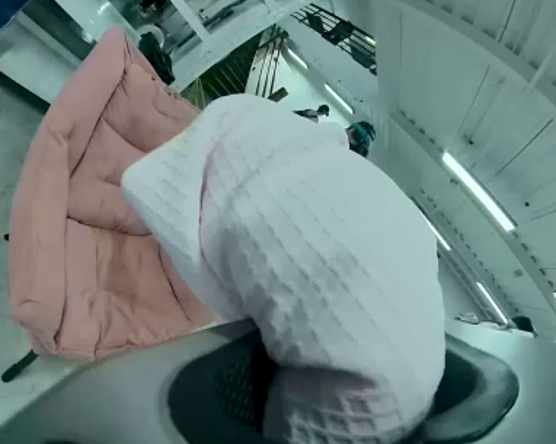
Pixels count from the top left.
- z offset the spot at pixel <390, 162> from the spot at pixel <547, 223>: 2.85 meters
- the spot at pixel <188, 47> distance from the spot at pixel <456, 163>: 2.73 meters
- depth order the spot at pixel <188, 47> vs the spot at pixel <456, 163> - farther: The spot at pixel <456, 163>
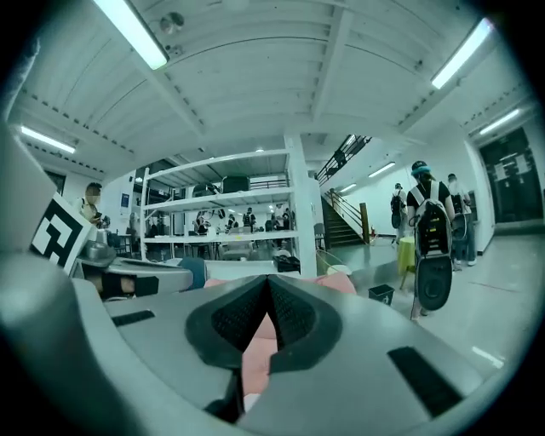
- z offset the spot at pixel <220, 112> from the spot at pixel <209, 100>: 0.27 meters
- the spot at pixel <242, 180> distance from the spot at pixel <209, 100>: 1.34 meters
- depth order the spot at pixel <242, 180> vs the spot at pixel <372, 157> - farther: The spot at pixel <372, 157>
